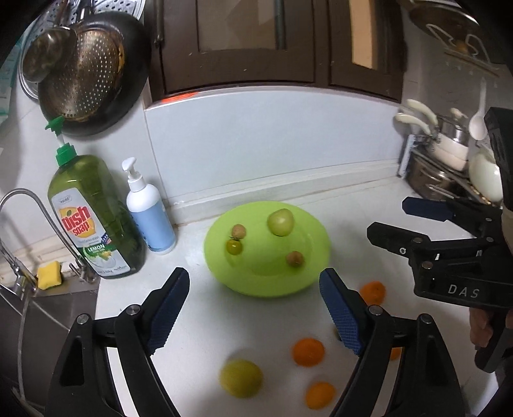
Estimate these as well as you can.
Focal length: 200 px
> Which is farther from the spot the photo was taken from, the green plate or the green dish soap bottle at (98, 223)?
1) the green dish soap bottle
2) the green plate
2
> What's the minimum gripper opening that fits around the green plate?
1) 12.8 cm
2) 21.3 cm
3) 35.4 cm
2
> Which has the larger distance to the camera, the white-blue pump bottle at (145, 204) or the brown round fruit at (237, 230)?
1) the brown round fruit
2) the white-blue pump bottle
1
